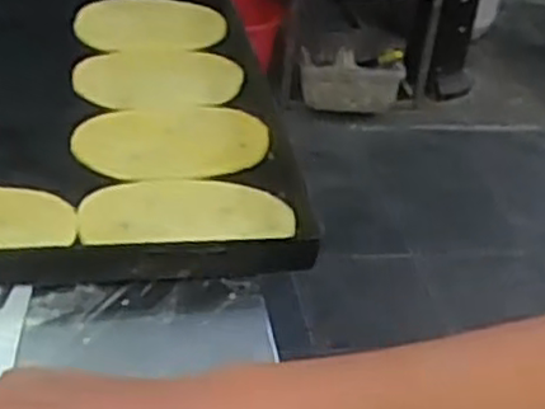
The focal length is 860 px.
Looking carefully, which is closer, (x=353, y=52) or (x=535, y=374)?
(x=535, y=374)

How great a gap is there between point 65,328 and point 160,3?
36.3cm

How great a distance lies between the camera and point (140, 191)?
58.6cm

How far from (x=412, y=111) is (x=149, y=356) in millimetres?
1537

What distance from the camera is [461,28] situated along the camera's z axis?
6.288 feet

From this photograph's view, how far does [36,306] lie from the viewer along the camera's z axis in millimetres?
499

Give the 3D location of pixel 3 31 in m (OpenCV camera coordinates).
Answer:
(-0.226, -0.146, 0.713)

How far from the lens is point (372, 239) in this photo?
173.5 cm

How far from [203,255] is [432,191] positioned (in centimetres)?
140.0

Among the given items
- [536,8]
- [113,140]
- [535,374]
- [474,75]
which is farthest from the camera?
[536,8]

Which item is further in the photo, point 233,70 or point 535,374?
point 233,70

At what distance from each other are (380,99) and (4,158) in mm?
1391

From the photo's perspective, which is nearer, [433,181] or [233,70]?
[233,70]

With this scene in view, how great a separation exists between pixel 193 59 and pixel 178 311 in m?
0.275

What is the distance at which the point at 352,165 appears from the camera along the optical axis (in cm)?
186.4

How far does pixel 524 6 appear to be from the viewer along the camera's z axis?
2157 mm

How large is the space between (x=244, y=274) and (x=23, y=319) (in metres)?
0.137

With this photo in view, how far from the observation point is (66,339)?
48.9 centimetres

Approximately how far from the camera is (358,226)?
68.86 inches

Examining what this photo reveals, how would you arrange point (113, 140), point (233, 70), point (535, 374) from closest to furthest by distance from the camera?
point (535, 374)
point (113, 140)
point (233, 70)

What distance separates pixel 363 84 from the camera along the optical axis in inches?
74.02

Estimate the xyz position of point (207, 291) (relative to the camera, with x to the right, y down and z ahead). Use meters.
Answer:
(-0.040, 0.054, 0.530)

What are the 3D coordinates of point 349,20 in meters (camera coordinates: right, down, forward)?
(0.160, -0.380, 1.780)
